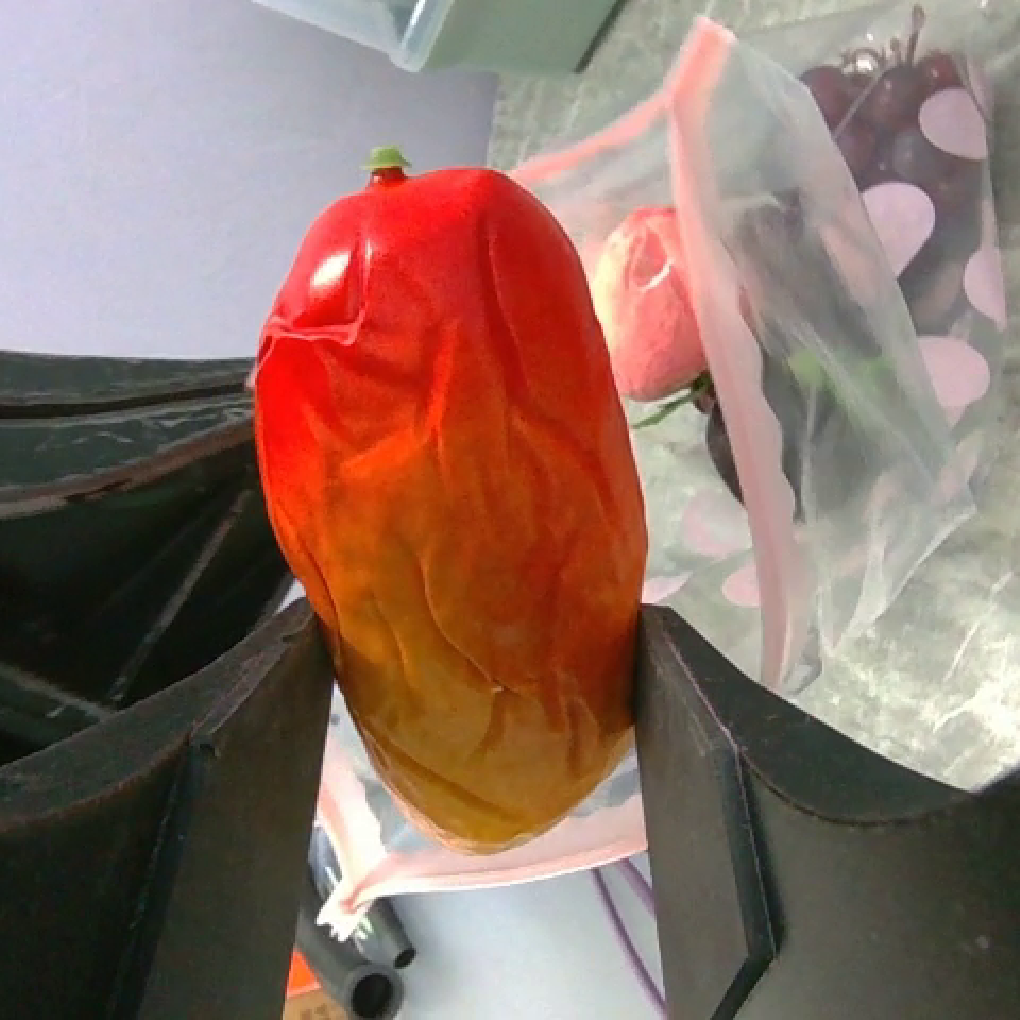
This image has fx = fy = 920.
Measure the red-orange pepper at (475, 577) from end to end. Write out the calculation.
Real size ≈ 9.5 cm
Endpoints: (370, 177), (543, 831)
Size in the image = sqrt((543 - 370)^2 + (831 - 177)^2) = 676 px
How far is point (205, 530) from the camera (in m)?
0.157
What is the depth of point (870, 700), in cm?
39.2
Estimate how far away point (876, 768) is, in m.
0.079
